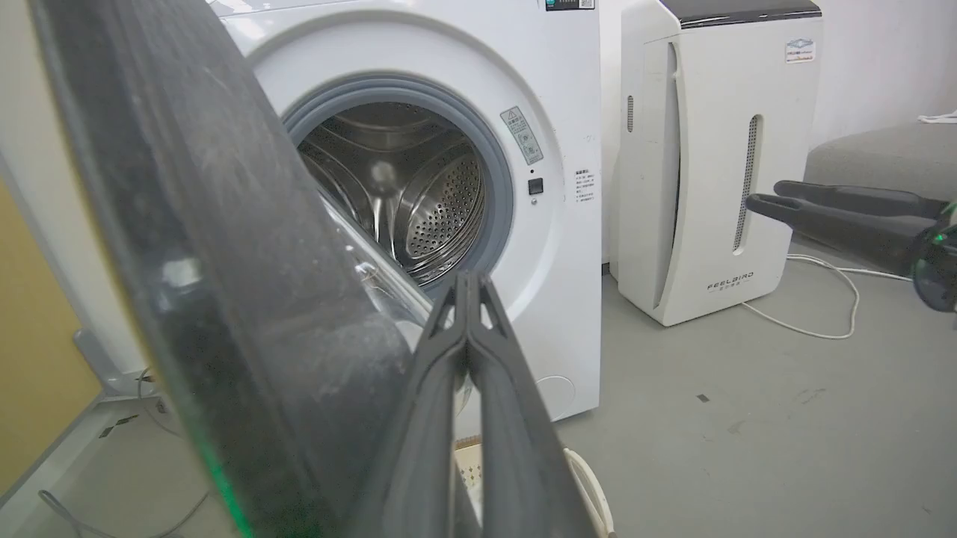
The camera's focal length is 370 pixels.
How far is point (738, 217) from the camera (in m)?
0.82
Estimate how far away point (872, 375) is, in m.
0.70
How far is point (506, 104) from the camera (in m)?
0.47
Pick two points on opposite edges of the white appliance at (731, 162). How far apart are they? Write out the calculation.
Physical size: about 41.2 cm
Edge pixels: (620, 156), (803, 166)
Size in pixels = sqrt((803 - 620)^2 + (166 - 156)^2) = 183 px
